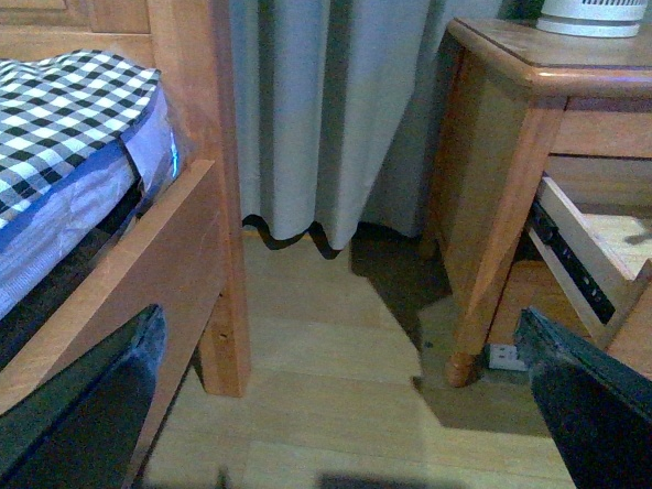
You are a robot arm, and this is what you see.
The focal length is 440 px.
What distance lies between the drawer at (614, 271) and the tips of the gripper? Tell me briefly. About 34.6cm from the drawer at (614, 271).
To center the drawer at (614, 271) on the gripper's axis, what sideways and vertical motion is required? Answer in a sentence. It's 24.3cm to the right and 13.3cm down in the gripper's frame.
